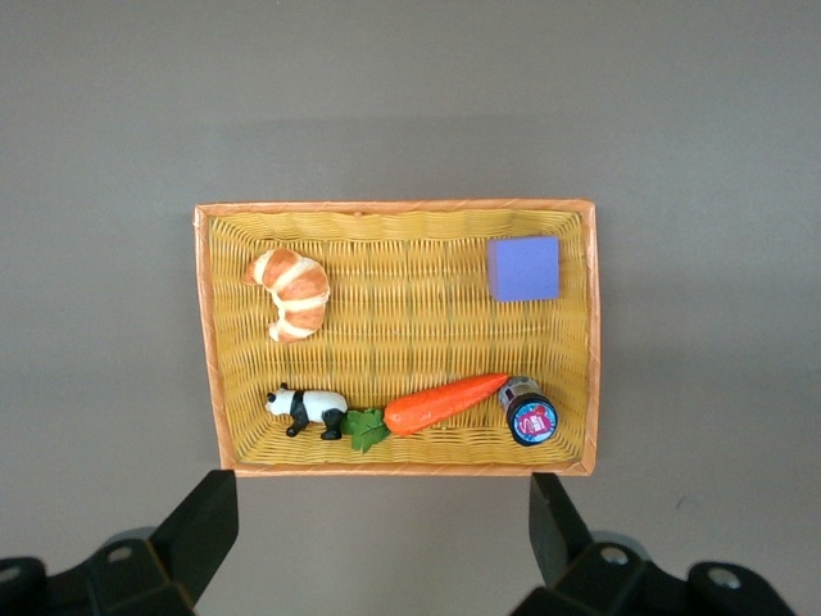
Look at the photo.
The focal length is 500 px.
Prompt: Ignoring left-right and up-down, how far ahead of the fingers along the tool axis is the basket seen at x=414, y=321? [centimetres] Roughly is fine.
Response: roughly 40 cm

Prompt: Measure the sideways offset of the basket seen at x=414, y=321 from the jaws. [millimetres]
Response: right by 10 mm

